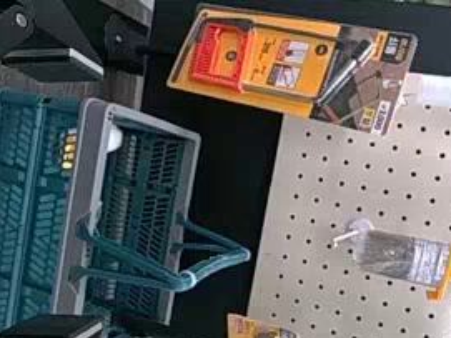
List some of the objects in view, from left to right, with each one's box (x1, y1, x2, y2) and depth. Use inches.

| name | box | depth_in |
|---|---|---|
| yellow packaged tool | [168, 5, 416, 135] | 15.4 |
| metal pegboard hook | [331, 218, 374, 248] | 18.7 |

